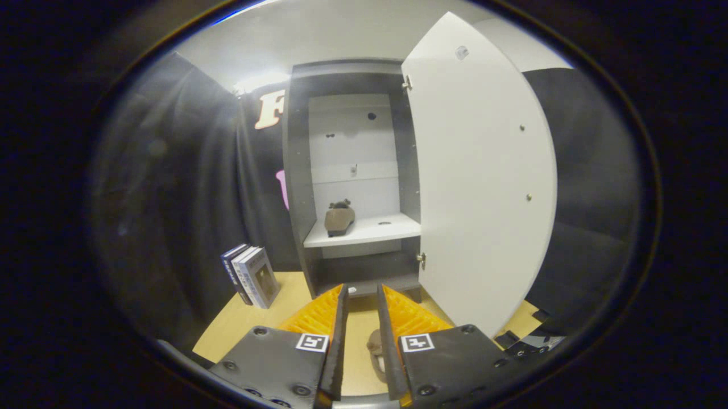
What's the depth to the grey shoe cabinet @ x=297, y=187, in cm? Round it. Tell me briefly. From the lens, the grey shoe cabinet @ x=297, y=187 is about 47 centimeters away.
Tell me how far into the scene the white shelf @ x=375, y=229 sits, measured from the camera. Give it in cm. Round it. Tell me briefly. The depth of the white shelf @ x=375, y=229 is 56 centimeters.
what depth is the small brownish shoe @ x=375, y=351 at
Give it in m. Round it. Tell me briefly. Along the camera's viewing axis, the small brownish shoe @ x=375, y=351 is 0.37 meters out.
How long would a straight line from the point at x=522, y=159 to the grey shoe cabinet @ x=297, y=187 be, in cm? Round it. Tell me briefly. The distance of the point at x=522, y=159 from the grey shoe cabinet @ x=297, y=187 is about 49 centimeters.
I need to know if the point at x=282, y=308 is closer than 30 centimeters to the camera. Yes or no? No.
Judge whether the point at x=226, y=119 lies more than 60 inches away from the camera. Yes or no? No.
